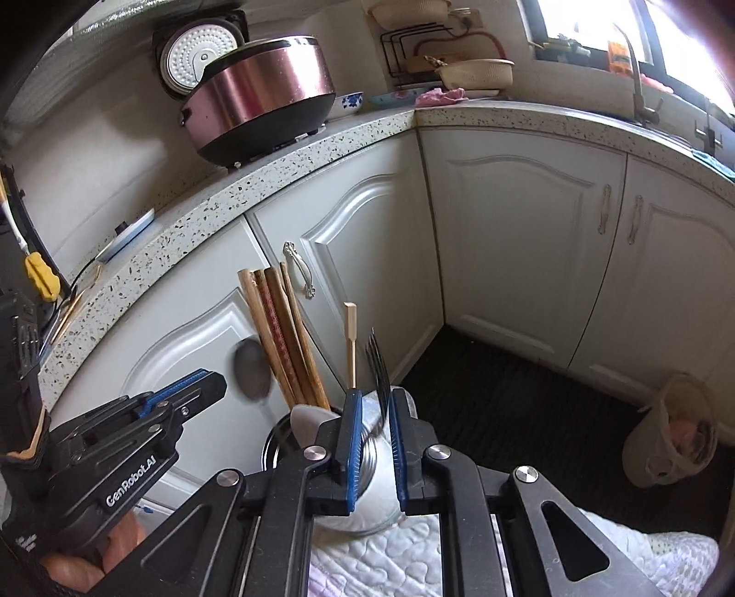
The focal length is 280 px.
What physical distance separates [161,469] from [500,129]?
0.648 meters

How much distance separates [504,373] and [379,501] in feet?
2.571

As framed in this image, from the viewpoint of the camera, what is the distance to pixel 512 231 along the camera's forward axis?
0.570 meters

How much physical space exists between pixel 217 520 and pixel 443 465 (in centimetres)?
5.7

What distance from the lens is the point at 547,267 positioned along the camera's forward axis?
22.37 inches

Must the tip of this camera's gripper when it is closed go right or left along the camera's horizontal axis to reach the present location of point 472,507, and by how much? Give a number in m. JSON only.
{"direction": "right", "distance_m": 0.021}

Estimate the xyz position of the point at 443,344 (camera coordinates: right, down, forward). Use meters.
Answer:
(0.259, 0.065, 0.965)

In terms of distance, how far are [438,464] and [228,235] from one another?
35.9 cm

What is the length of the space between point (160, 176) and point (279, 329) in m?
0.689

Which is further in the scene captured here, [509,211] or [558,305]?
[558,305]

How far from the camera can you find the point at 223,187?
0.966ft

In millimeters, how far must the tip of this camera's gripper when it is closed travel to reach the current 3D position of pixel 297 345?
82

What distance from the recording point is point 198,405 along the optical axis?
14.5cm

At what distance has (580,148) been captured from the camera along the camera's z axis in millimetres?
328

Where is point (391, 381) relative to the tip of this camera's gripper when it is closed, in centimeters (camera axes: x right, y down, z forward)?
(6.2, 12.8, 69.5)

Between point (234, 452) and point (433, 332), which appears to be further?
point (433, 332)

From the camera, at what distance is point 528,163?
0.429 meters

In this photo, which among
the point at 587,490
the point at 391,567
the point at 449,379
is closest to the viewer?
the point at 391,567

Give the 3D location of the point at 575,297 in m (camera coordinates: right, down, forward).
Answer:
(0.504, -0.070, 0.558)

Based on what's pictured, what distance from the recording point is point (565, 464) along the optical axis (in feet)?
1.911

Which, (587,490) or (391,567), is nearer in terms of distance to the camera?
(391,567)

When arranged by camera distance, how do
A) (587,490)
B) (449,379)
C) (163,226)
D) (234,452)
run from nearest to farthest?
(163,226) → (234,452) → (587,490) → (449,379)

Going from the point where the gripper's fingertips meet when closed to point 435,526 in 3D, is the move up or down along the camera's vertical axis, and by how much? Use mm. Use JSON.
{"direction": "down", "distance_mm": 157}

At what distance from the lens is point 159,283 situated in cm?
26.7

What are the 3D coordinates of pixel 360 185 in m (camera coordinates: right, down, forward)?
(-0.017, -0.254, 0.469)

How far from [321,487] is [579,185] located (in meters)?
0.610

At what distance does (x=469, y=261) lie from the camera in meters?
0.725
